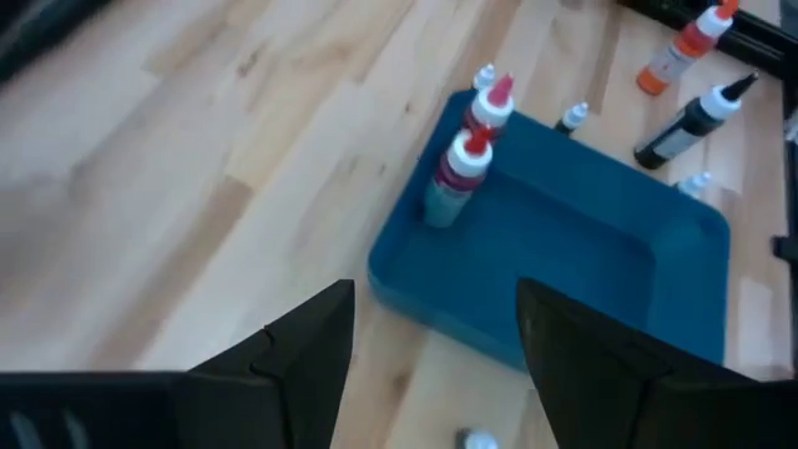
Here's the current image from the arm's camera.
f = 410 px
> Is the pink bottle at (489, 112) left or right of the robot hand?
right
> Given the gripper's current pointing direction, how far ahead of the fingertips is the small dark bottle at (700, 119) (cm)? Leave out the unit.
28.3
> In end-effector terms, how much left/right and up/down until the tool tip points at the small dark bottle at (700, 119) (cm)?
26.2 right and 2.5 up
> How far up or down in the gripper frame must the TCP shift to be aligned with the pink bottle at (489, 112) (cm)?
3.5 up
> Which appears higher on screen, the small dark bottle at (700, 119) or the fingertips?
the small dark bottle at (700, 119)
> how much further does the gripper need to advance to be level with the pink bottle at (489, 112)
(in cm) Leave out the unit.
20.5
